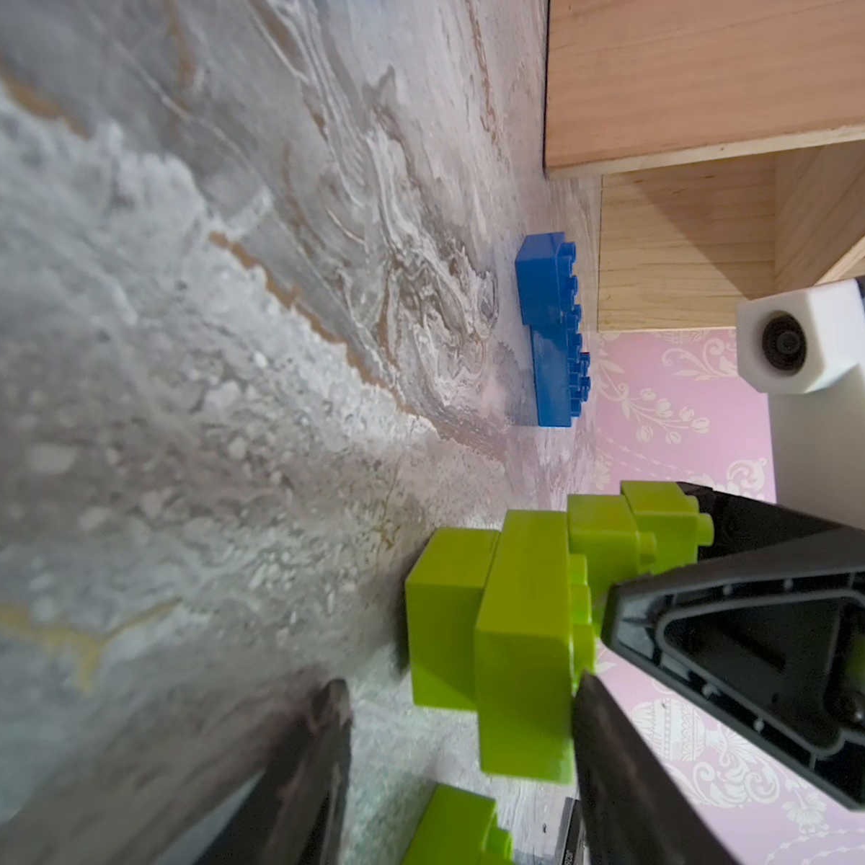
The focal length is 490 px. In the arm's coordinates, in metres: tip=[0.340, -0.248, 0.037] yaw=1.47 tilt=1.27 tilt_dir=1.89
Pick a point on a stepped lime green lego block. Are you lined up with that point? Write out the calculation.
Stepped lime green lego block: at (457, 836)
Where the gripper would land if lowered straight down: (464, 699)
Gap right in the picture ≈ 0.033 m
Gap up in the picture ≈ -0.060 m
Picture right, in the arm's axes = (cos(yaw), sin(yaw)) = (cos(1.47), sin(1.47)) = (0.101, 0.995)
Picture up, in the arm's axes = (-sin(yaw), cos(yaw)) = (-0.995, 0.101)
Move = gap right * picture right + gap up * picture up = 0.033 * (0.101, 0.995) + (-0.060) * (-0.995, 0.101) = (0.063, 0.027) m
Goal = tip + move = (0.340, -0.248) + (0.063, 0.027) = (0.403, -0.221) m
Distance to move = sqrt(0.063^2 + 0.027^2) = 0.069 m
Lined up (within 0.02 m)? 0.069 >= 0.02, so no
